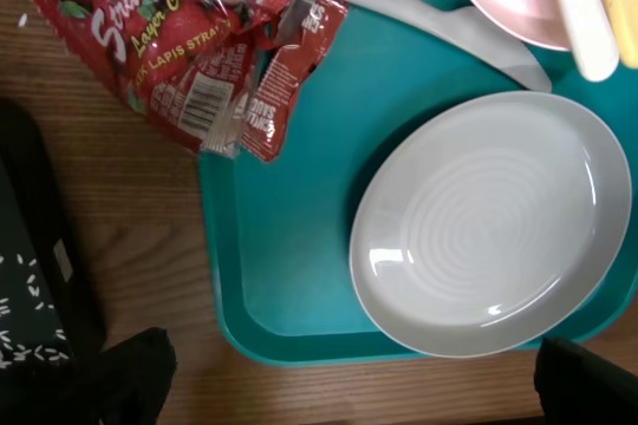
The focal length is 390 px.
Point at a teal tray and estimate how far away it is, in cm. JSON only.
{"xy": [392, 77], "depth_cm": 21.3}
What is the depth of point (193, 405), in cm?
28.7
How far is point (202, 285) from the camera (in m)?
0.25
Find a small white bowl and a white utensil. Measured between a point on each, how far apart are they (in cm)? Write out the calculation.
Small white bowl: at (489, 229), depth: about 26.1 cm
White utensil: at (584, 37), depth: about 18.8 cm
Difference across the image: about 10.1 cm
Depth difference = 26.1 - 18.8 = 7.3 cm
Straight-line distance = sqrt(difference across the image^2 + depth difference^2) = sqrt(10.1^2 + 7.3^2) = 12.5 cm
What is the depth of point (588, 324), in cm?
30.2
